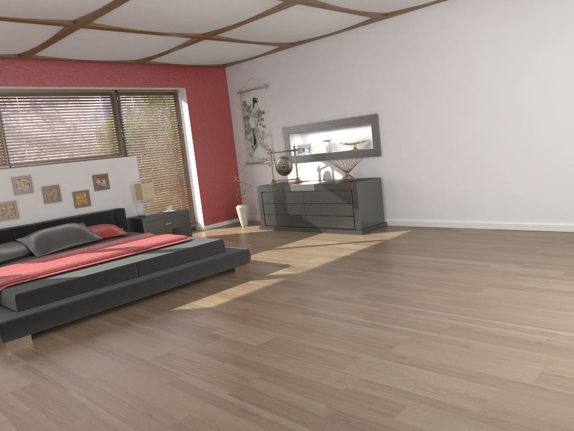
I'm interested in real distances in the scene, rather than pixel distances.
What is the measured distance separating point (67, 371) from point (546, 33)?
15.7 feet

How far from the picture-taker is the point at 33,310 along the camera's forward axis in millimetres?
3425

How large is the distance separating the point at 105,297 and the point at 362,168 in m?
3.66

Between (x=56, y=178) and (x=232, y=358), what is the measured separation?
4.12 m

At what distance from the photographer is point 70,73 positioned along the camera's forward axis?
19.8 ft

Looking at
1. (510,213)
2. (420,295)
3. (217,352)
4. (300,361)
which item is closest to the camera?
(300,361)

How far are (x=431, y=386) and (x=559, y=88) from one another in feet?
11.9

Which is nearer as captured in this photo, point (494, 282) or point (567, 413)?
point (567, 413)

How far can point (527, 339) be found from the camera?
254cm

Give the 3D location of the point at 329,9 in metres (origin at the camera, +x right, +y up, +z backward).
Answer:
(0.41, 1.99, -4.83)

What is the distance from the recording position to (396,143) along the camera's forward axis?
5.89 meters

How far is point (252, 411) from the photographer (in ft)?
7.02

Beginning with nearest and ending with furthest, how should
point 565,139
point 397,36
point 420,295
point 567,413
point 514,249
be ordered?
point 567,413 < point 420,295 < point 514,249 < point 565,139 < point 397,36

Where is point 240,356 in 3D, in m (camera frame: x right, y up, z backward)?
(-0.26, -0.77, -2.73)

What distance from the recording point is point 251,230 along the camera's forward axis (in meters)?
6.98

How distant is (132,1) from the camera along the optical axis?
393 cm

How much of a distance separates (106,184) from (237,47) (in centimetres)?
236

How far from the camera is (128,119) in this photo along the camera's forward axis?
22.4 ft

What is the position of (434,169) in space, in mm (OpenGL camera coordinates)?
(1666, 521, -5606)

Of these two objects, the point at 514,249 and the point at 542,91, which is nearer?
the point at 514,249

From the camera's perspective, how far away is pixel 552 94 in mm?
4651

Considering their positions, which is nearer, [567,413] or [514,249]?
[567,413]

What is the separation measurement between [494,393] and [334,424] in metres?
0.69
